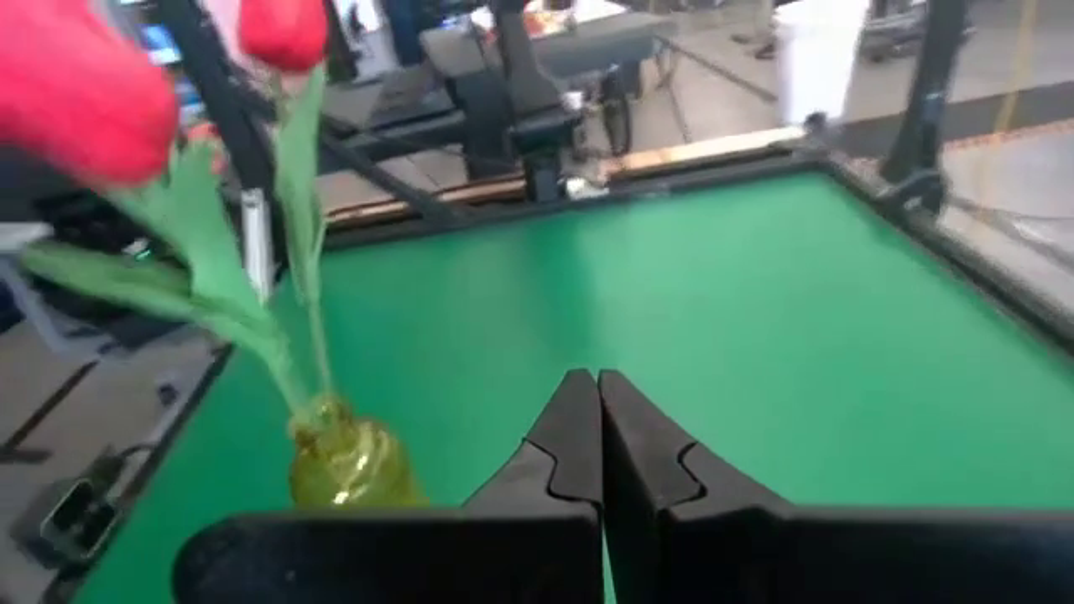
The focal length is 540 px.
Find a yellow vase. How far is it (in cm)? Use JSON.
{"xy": [353, 472], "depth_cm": 28.3}
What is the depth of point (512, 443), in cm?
41.3
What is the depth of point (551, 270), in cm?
61.0
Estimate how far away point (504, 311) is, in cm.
55.8
